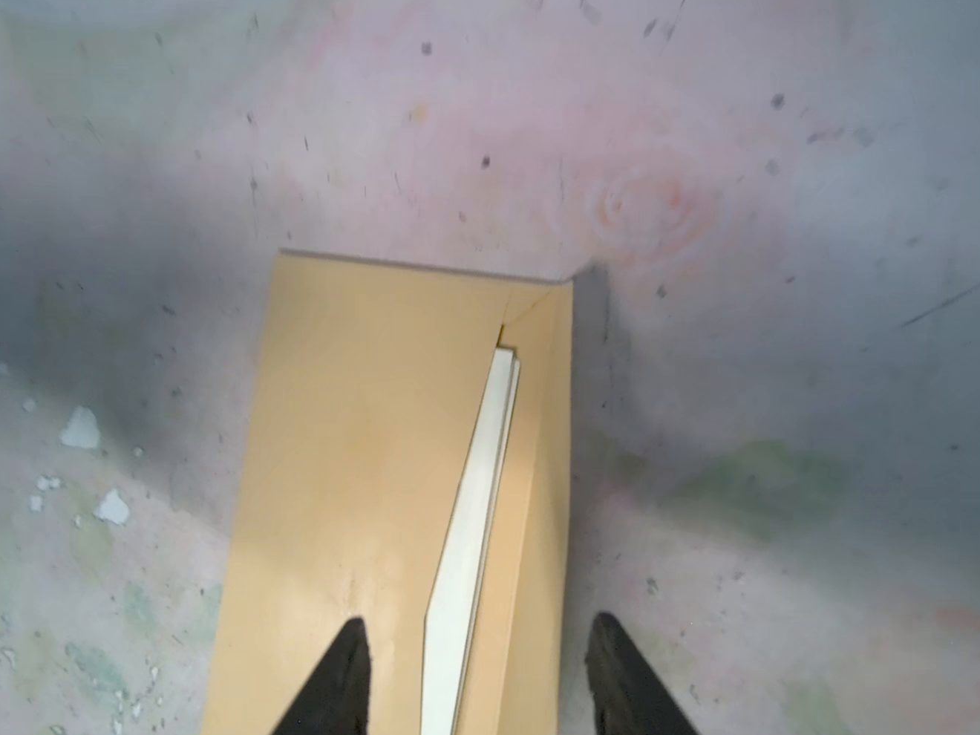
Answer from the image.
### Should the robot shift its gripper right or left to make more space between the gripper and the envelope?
right

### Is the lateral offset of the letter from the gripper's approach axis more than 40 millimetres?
no

